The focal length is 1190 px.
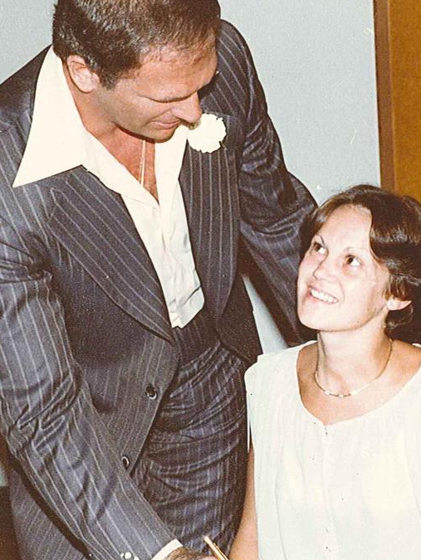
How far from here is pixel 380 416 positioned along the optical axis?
2.59 metres

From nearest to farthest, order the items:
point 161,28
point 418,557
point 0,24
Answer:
point 161,28 < point 418,557 < point 0,24

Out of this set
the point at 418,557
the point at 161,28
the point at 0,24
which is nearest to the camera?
the point at 161,28

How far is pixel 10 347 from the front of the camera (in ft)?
7.63

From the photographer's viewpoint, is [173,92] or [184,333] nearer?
[173,92]

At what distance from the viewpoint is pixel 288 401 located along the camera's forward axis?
2.77m

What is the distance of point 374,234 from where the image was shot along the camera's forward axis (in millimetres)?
2558

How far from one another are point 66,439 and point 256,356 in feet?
2.30

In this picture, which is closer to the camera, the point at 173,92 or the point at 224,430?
the point at 173,92

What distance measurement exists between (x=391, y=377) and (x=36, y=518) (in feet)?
2.77

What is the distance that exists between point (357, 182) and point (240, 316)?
1.43 metres

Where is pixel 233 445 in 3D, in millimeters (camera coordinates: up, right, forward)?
(-404, 57, 2901)

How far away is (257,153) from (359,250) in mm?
386

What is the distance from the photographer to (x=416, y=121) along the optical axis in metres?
3.90

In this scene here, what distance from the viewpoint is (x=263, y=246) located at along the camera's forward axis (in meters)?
2.85

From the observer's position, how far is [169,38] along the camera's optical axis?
2.11 m

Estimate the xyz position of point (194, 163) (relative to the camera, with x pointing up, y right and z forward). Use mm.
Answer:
(256, -35, 2597)

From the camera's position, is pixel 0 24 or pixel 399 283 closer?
pixel 399 283

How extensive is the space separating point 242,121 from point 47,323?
68cm

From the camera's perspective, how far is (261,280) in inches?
168

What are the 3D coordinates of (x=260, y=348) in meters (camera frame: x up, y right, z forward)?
(-0.17, 0.13, 3.01)

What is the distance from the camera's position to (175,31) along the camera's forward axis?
2.11 m

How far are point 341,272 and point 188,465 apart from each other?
2.12 feet
